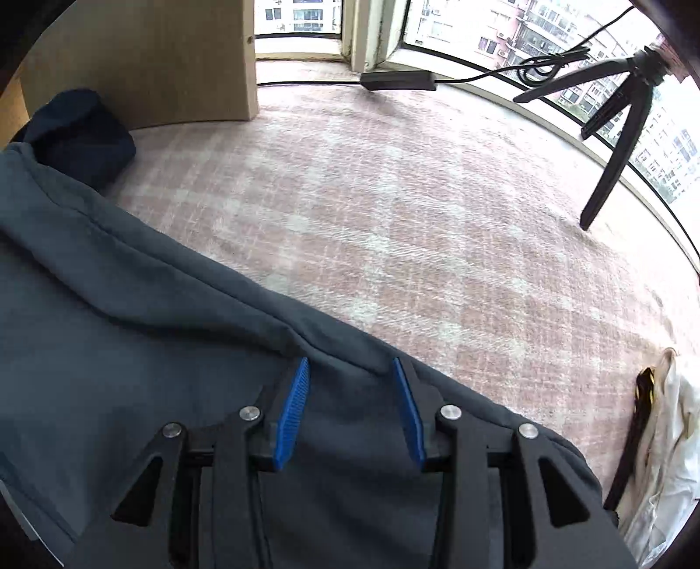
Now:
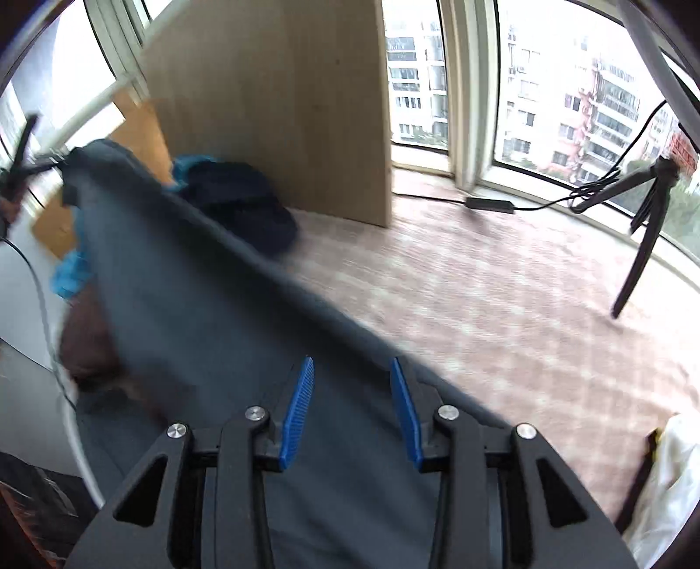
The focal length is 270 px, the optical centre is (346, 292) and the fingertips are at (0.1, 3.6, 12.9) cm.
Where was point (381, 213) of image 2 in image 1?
[242, 105]
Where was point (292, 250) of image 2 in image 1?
[123, 176]
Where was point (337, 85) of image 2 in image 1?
out of view
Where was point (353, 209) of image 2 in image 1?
[206, 109]
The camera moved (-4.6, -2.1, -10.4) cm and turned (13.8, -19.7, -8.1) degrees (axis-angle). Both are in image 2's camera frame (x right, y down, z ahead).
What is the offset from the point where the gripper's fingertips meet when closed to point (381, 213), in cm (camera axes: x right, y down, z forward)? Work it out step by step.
In image 1: (242, 105)
Lens distortion: too large to triangulate
Depth: about 32.2 cm
Right of the camera: about 4.4 cm
Down from the camera: about -9.8 cm
Offset = (right, down, depth) - fingertips = (4.4, -9.8, 32.2) - (0.1, 3.6, 12.9) = (4.3, -13.4, 19.3) cm
Between the fingers? no
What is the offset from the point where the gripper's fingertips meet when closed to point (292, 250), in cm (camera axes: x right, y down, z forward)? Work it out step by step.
In image 1: (123, 176)
Lens distortion: too large to triangulate
Depth: about 36.0 cm
Right of the camera: about -7.4 cm
Down from the camera: about -5.8 cm
Offset = (right, down, depth) - fingertips = (-7.4, -5.8, 36.0) - (0.1, 3.6, 12.9) = (-7.5, -9.4, 23.1) cm
Between the fingers? no
